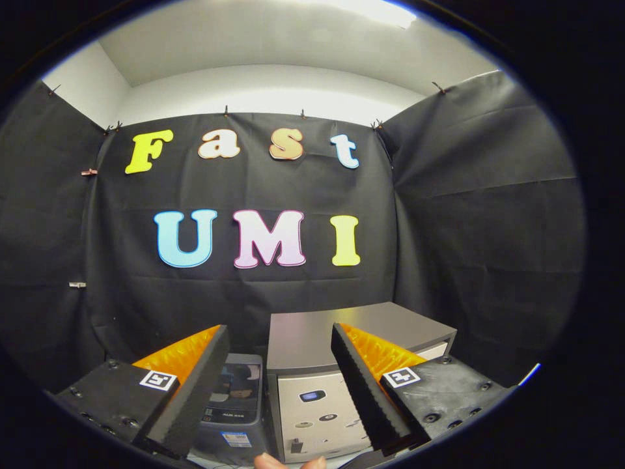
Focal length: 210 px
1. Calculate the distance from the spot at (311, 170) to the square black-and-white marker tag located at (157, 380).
Close to 120.9 cm.
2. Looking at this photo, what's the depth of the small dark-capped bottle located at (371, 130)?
I don't see a small dark-capped bottle.
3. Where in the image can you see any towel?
I can't find the towel in this picture.
